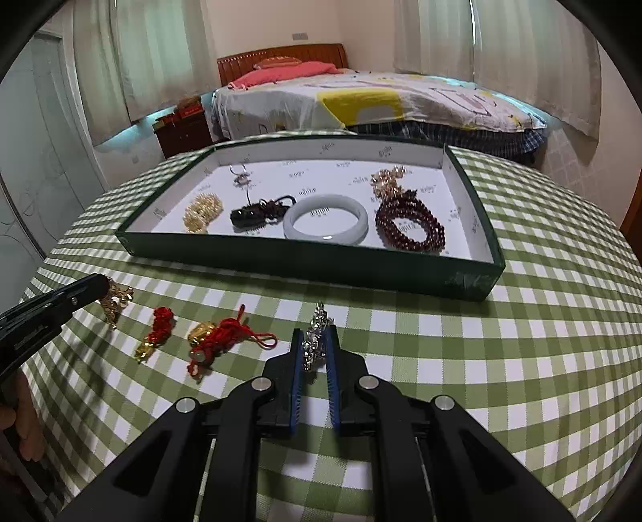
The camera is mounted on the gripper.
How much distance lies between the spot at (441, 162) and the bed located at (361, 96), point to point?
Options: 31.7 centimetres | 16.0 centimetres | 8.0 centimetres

31.7 centimetres

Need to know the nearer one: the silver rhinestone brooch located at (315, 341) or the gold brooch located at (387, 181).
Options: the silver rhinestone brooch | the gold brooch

the silver rhinestone brooch

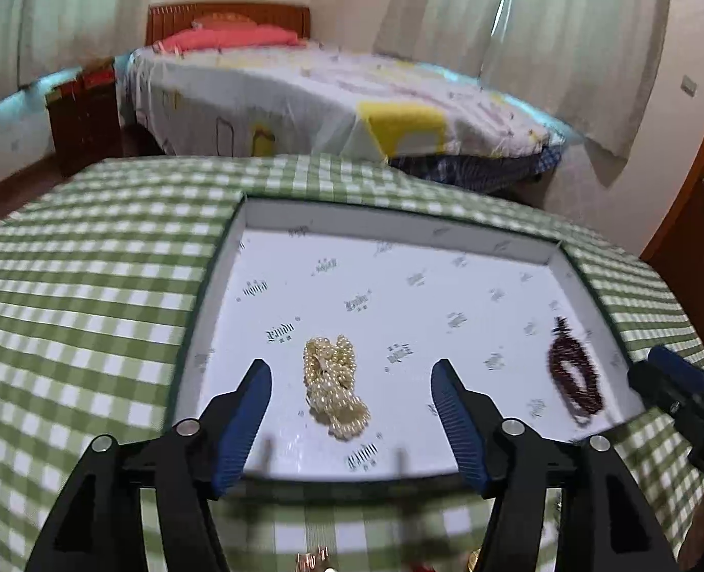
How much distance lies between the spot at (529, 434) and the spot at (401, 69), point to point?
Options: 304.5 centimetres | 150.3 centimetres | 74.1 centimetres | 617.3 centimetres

150.3 centimetres

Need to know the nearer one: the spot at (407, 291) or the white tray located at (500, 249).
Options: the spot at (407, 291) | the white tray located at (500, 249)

the spot at (407, 291)

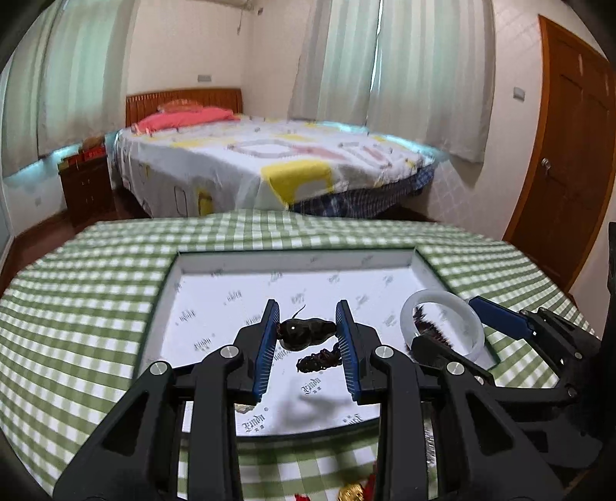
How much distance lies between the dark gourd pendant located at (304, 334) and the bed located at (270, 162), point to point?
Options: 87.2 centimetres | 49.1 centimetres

49.1 centimetres

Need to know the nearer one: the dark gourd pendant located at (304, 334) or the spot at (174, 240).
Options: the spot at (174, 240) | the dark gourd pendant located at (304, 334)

the dark gourd pendant located at (304, 334)

